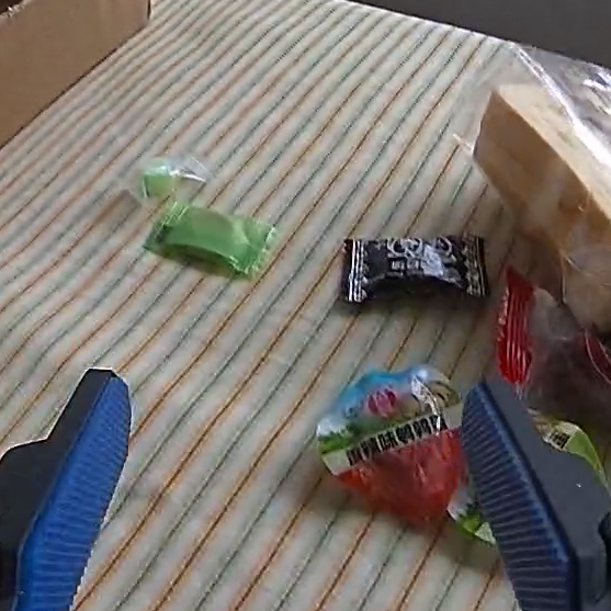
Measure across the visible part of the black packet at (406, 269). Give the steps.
Real size ≈ 5.1 cm
Edges: (342, 271), (486, 267)
Apparent size = √((486 − 342)² + (271 − 267)²) = 144 px
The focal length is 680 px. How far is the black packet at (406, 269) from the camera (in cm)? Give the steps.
Distance from the camera = focal length × real size / apparent size = 680 × 5.1 / 144 = 24.1 cm
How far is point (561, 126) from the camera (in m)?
0.21
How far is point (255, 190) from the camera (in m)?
0.28
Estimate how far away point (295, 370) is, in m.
0.21
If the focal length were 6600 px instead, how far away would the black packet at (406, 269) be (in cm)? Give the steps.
Distance from the camera = focal length × real size / apparent size = 6600 × 5.1 / 144 = 233.8 cm
